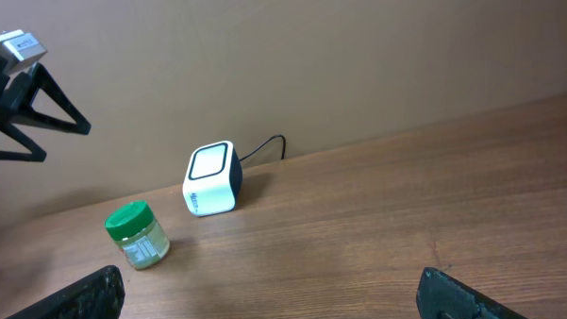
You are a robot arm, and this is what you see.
**Question:** To bring the green-lidded jar to the middle of the view, should the image content be dragged right or left?
**Answer:** Right.

**Question:** A puck slides from the green-lidded jar horizontally toward the right border of the image. Will it go over the image's central vertical line?
**Answer:** Yes.

**Question:** Reading the picture upward from its lower edge, which comes last, the white barcode scanner or the green-lidded jar?
**Answer:** The white barcode scanner.

**Question:** If the picture were flipped upside down, would the green-lidded jar be below the white barcode scanner?
**Answer:** No.

